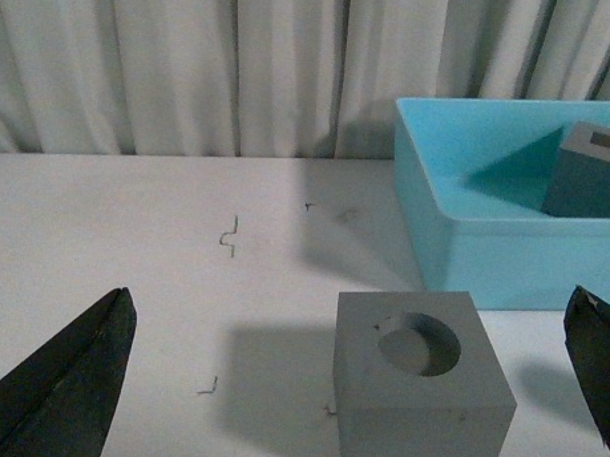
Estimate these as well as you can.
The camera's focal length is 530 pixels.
Operator: In gripper-forward terms, how far away is the round-recess cube located at <419, 387> from the tips?
Robot: Approx. 11.8 cm.
Operator: Does the hand have to go higher or lower in its camera image to point at the round-recess cube located at <419, 387>?
Robot: Move the hand down.
Operator: Could you work out how far sideways the hand has to go to line up with the round-recess cube located at <419, 387>?
Robot: Approximately 6.2 cm to the right.
